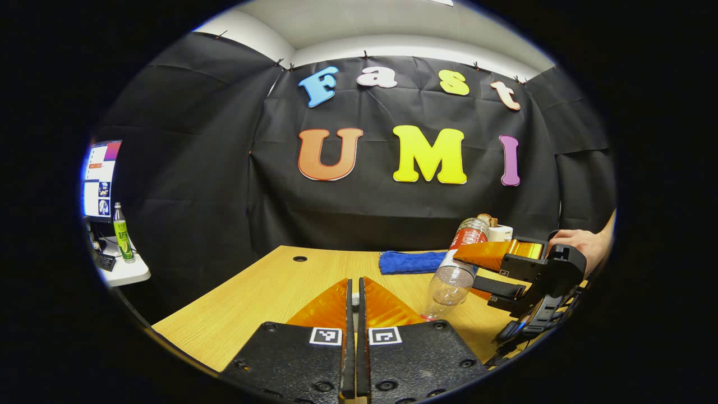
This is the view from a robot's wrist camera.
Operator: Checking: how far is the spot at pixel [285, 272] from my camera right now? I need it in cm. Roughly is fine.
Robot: ~45 cm
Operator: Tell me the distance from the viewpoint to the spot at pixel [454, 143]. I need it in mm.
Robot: ~660 mm
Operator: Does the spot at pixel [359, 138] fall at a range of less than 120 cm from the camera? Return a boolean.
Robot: True
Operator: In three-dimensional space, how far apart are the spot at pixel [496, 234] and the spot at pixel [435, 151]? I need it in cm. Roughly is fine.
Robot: ~46 cm
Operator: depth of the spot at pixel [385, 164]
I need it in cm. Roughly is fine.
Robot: ~71 cm
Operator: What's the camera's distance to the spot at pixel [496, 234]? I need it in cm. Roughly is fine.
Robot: ~47 cm
